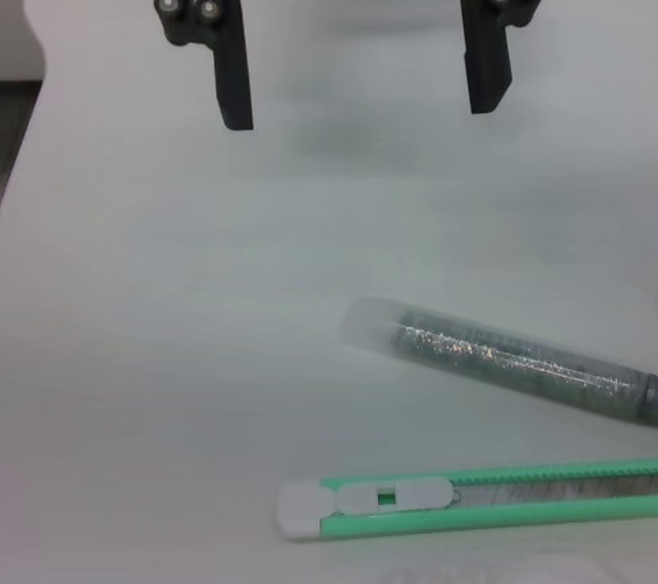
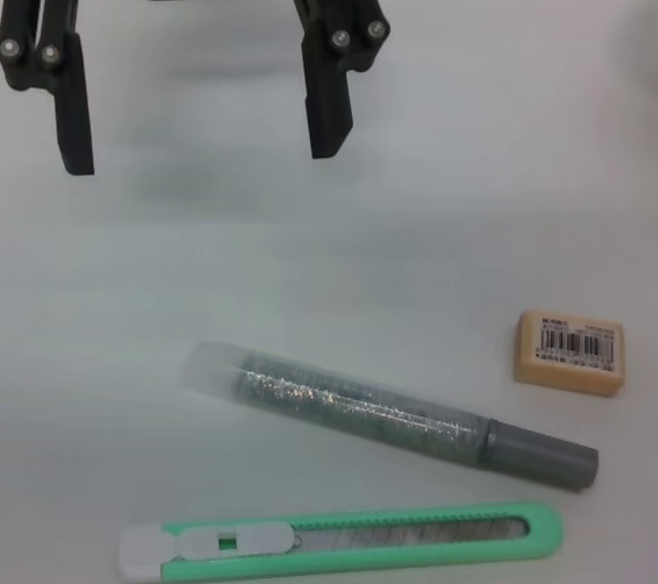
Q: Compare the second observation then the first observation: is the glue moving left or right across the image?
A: right
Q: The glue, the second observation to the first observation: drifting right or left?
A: right
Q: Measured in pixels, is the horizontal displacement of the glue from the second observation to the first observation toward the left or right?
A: right
